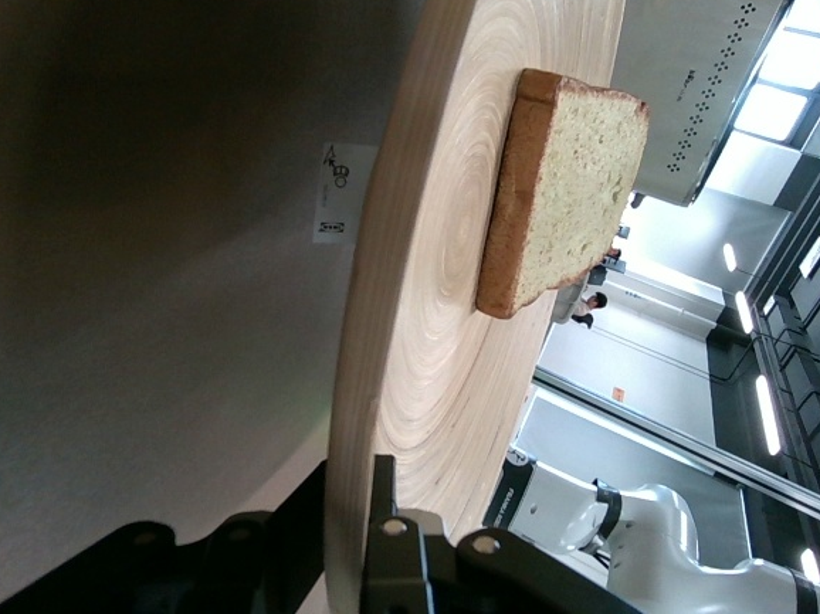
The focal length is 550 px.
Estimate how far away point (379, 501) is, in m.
0.132
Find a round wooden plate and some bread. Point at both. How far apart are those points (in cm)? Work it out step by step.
Round wooden plate: pixel (433, 373), depth: about 18.5 cm
Bread: pixel (575, 139), depth: about 18.5 cm
Offset across the image: about 9.2 cm
Depth offset = 18.5 - 18.5 = 0.0 cm
Total distance = sqrt(offset across the image^2 + depth offset^2) = sqrt(9.2^2 + 0.0^2) = 9.2 cm
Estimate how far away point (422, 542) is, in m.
0.111
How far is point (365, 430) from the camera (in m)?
0.109
